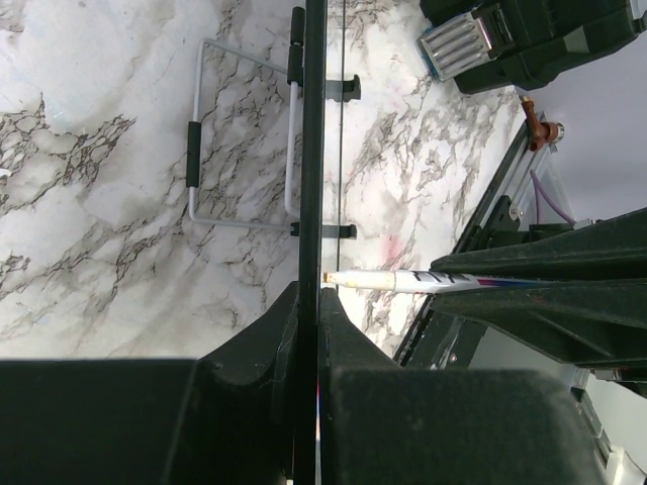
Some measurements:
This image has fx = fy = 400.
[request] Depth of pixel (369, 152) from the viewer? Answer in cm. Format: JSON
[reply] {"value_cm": 45.8}
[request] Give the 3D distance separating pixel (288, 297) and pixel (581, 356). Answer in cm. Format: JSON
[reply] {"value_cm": 14.3}
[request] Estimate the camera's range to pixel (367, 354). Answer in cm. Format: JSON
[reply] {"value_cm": 8.4}
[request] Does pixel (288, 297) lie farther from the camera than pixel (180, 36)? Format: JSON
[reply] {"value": false}
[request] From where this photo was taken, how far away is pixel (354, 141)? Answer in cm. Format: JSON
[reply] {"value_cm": 44.2}
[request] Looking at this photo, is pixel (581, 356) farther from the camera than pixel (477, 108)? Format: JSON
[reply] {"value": false}
